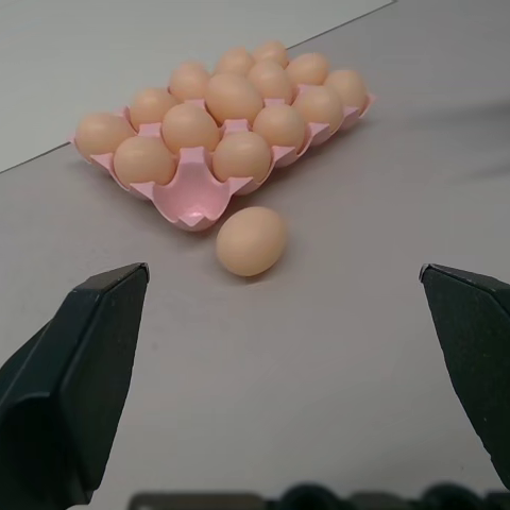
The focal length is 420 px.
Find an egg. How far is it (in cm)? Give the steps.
Location: (253, 236)
Endpoints: (221, 264), (281, 219)
Size in the image = √((281 - 221)² + (264 - 219)²) = 75 px
Actual size ≈ 4.5 cm
Depth = focal length × actual size / size in the image = 420 × 4.5 / 75 = 25.2 cm
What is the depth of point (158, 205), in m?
0.260
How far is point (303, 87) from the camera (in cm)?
35.6
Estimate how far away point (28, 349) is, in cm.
6.5
